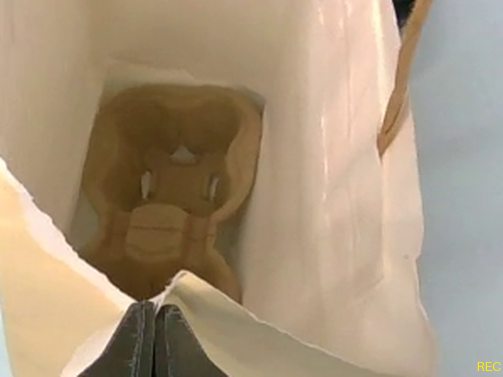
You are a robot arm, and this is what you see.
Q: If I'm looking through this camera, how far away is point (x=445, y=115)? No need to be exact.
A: 467 millimeters or so.
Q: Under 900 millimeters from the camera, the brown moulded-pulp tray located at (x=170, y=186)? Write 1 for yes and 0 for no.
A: 1
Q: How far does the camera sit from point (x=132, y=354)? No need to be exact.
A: I'd say 108 millimeters.
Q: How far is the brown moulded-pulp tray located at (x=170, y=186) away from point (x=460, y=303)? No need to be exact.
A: That's roughly 196 millimeters.
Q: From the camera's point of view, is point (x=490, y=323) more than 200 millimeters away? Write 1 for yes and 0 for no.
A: 1
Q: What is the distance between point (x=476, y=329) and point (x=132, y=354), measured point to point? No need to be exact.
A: approx 359 millimeters
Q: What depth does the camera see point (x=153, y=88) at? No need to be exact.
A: Maybe 393 millimeters.
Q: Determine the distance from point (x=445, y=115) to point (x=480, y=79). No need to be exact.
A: ~35 millimeters
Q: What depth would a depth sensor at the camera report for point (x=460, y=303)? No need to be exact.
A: I'd estimate 429 millimeters.
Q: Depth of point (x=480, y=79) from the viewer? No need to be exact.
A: 474 millimeters, roughly.
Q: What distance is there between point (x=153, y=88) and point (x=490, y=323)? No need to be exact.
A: Just about 253 millimeters.
